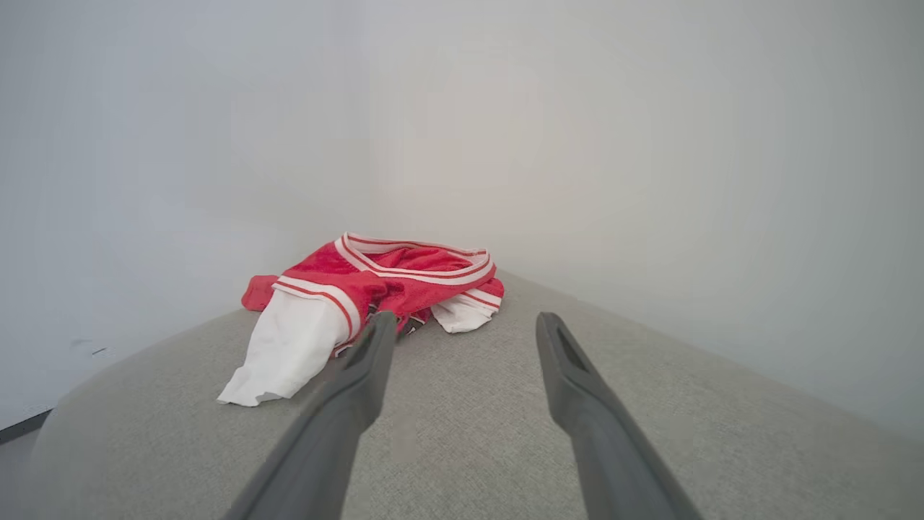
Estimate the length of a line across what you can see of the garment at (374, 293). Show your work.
True span ≈ 24.8 cm
Opposite edges: (251, 340), (487, 252)
Span in the image = √((487 − 251)² + (340 − 252)²) = 252 px
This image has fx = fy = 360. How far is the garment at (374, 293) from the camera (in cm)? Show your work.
Distance from the camera = focal length × true span / span in the image = 360 × 24.8 / 252 = 35.4 cm
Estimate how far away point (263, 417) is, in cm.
27.4
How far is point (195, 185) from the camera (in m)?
0.762
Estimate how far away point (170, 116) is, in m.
0.685
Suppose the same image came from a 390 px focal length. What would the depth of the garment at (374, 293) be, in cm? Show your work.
Distance from the camera = focal length × true span / span in the image = 390 × 24.8 / 252 = 38.4 cm
